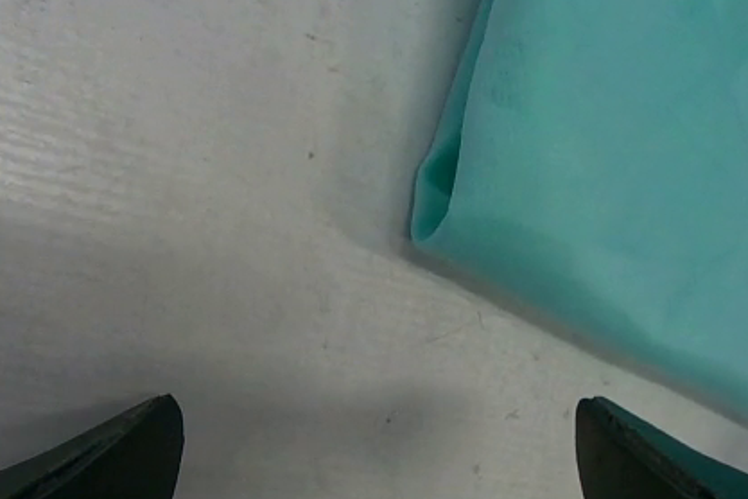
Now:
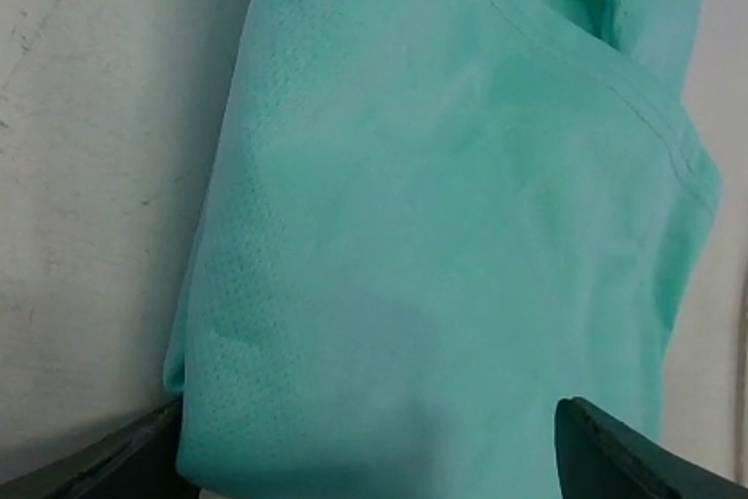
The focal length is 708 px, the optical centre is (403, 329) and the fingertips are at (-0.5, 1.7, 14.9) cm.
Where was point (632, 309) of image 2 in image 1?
out of view
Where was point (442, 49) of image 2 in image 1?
out of view
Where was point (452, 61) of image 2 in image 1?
out of view
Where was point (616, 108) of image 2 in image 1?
out of view
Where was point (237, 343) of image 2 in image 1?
[509, 112]
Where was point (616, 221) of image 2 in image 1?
out of view
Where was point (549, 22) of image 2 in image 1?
out of view
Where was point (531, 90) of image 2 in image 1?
out of view
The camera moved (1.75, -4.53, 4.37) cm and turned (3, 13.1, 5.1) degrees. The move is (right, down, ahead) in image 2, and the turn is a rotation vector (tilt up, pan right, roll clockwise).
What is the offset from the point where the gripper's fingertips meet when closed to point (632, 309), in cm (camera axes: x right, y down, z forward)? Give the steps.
Match in image 1: out of view, so can't triangulate
Depth: about 26.8 cm
Right of the camera = (x - centre x) * depth / focal length = (632 - 403) * 26.8 / 708 = 8.7 cm
Down from the camera = (y - centre y) * depth / focal length = (309 - 329) * 26.8 / 708 = -0.8 cm
Offset = (right, down, depth) - fingertips = (8.7, -0.8, 26.8) - (-0.5, 1.7, 14.9) = (9.2, -2.5, 11.9) cm
If I closed now, would that point be between the fingertips? no
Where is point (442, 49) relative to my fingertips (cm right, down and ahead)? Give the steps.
Match in image 1: out of view, so can't triangulate
Depth: about 18.4 cm
Right of the camera = (x - centre x) * depth / focal length = (442 - 403) * 18.4 / 708 = 1.0 cm
Down from the camera = (y - centre y) * depth / focal length = (49 - 329) * 18.4 / 708 = -7.3 cm
Offset = (right, down, depth) - fingertips = (1.0, -7.3, 18.4) - (-0.5, 1.7, 14.9) = (1.5, -9.0, 3.5) cm
If I closed now, would that point be between the fingertips? no
